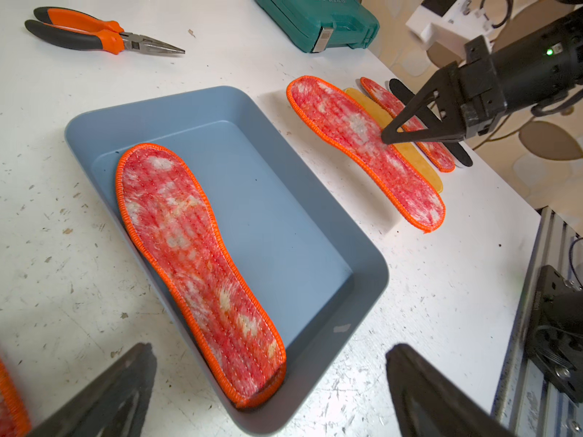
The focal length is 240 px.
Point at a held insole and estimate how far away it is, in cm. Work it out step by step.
Pixel: (359, 152)
Edge pixels: (296, 79), (443, 219)
Size in the image = sqrt((443 - 296)^2 + (219 - 79)^2) = 203 px
Physical size: about 24.4 cm
Distance from the camera = focal length * physical size / size in the image = 240 * 24.4 / 203 = 28.8 cm
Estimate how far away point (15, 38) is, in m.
0.266
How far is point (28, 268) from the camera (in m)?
0.177
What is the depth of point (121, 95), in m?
0.278
